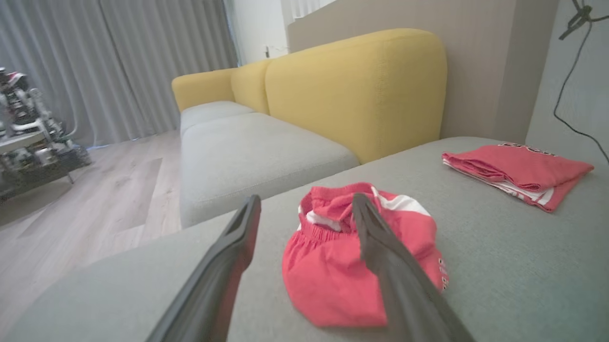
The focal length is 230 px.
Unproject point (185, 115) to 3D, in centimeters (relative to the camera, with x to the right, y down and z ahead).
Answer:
(-110.1, -61.1, 213.2)

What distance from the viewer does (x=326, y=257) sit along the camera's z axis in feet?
0.819

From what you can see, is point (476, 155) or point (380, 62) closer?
point (476, 155)

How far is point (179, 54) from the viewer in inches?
123.42

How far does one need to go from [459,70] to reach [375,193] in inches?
28.07

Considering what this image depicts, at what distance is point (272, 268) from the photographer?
0.303m

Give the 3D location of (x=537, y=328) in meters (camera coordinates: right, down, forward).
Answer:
(0.224, 0.142, 0.208)

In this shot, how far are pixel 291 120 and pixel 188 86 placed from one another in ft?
6.101

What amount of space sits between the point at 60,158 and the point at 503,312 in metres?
3.160

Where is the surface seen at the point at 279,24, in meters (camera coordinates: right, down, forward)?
(-0.191, -1.233, 1.798)

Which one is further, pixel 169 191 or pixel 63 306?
pixel 169 191

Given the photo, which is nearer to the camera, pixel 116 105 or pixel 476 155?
pixel 476 155

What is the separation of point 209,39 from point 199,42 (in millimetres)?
142

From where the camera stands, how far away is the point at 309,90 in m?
1.024

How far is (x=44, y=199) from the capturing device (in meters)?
1.647

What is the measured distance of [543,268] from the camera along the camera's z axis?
0.257 metres

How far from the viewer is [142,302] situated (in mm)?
286

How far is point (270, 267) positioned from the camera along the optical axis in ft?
0.999

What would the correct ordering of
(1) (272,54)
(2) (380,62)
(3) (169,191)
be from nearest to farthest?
(2) (380,62) < (3) (169,191) < (1) (272,54)

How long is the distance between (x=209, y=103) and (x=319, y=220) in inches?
100.49

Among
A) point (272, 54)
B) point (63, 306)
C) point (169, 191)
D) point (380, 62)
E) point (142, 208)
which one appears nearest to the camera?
point (63, 306)

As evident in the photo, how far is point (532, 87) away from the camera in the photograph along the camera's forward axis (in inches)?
28.95
